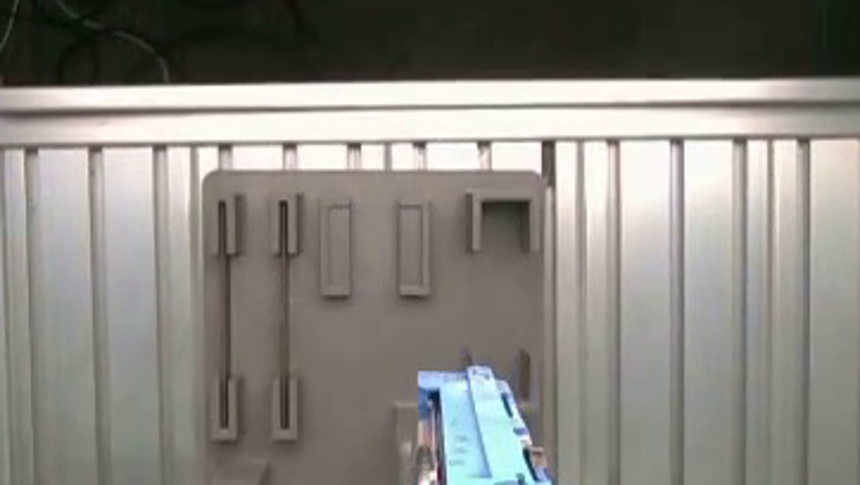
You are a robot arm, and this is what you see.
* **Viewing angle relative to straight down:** 3°
